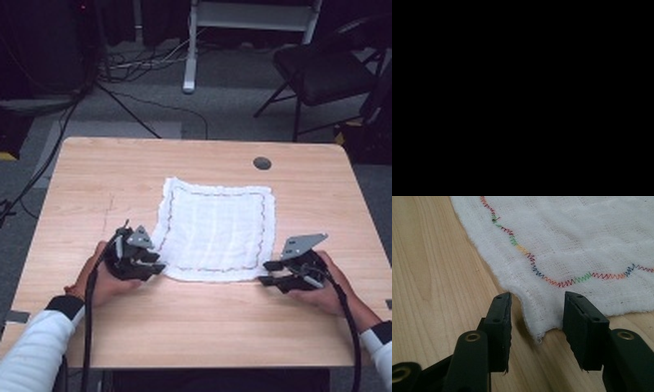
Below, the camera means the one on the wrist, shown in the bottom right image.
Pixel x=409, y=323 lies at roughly 114 mm from the camera.
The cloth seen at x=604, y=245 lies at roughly 137 mm from the camera.
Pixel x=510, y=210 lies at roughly 155 mm from the camera.
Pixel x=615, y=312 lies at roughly 114 mm from the camera.
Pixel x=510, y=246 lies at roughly 138 mm from the camera.
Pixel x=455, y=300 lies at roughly 120 mm from the camera.
